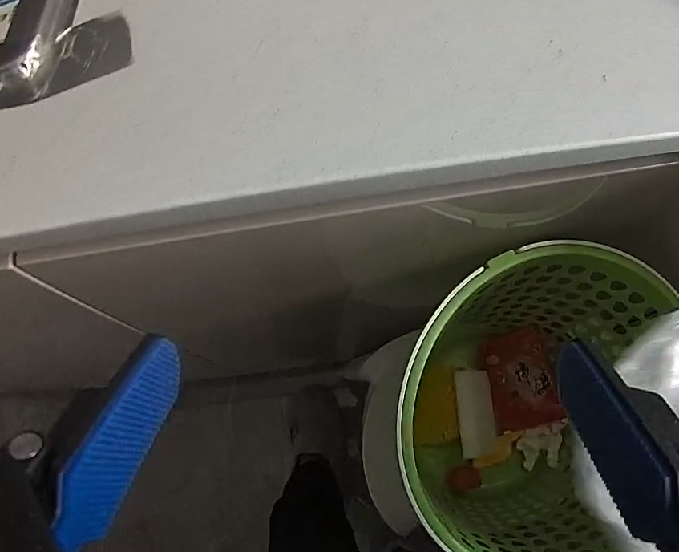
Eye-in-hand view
Am I right that the green perforated trash basket near (545, 276) is closer to the camera than the red wrapper near (525, 376), or not?
a. No
b. Yes
Answer:
b. Yes
Am I right that the point at (604, 130) is closer to the camera than the point at (517, 247), or not?
a. Yes
b. No
Answer:
a. Yes
Am I right that the point at (291, 134) is closer to the camera than the point at (84, 290), or not?
a. Yes
b. No
Answer:
a. Yes
Depth to the point at (598, 143), please.
a. 20.0 cm
b. 40.5 cm
Answer:
a. 20.0 cm
